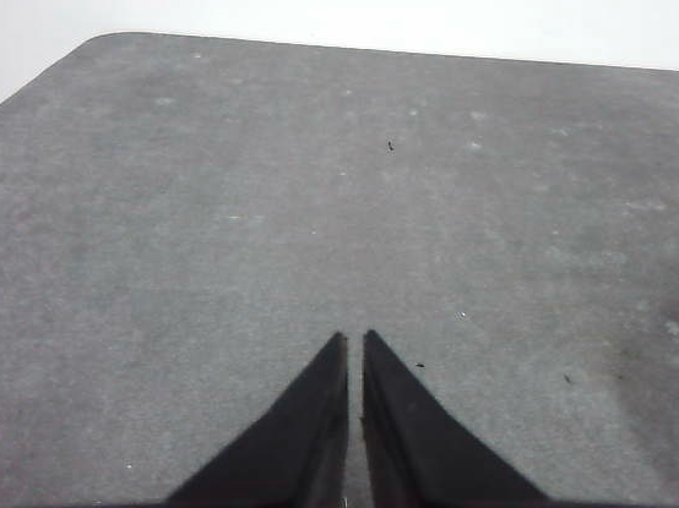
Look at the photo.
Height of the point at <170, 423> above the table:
0.0 centimetres
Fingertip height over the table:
11.7 centimetres
